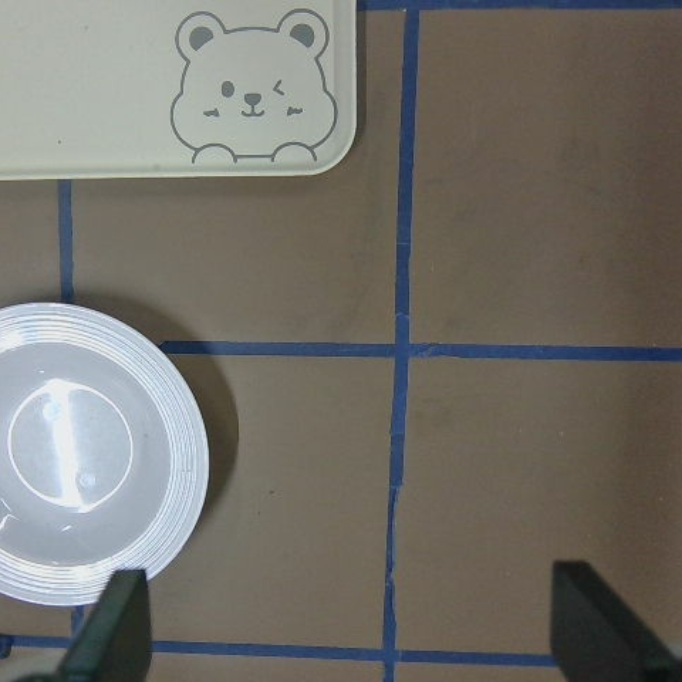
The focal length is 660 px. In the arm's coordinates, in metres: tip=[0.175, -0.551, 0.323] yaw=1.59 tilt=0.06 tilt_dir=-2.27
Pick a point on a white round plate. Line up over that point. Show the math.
White round plate: at (56, 451)
Spot straight below the gripper: (335, 388)
Offset right in the picture ≈ -0.211 m
Offset up in the picture ≈ -0.044 m
Picture right, in the arm's axes = (cos(yaw), sin(yaw)) = (cos(1.59), sin(1.59)) = (-0.019, 1.000)
Picture up, in the arm's axes = (-sin(yaw), cos(yaw)) = (-1.000, -0.019)
Move = offset right × picture right + offset up × picture up = -0.211 × (-0.019, 1.000) + (-0.044) × (-1.000, -0.019) = (0.048, -0.210) m
Target = tip + move = (0.175, -0.551) + (0.048, -0.210) = (0.223, -0.761) m
Distance to move = √(0.048² + (-0.210)²) = 0.215 m
Lined up before moving (within 0.02 m)? 0.215 ≥ 0.02, so no
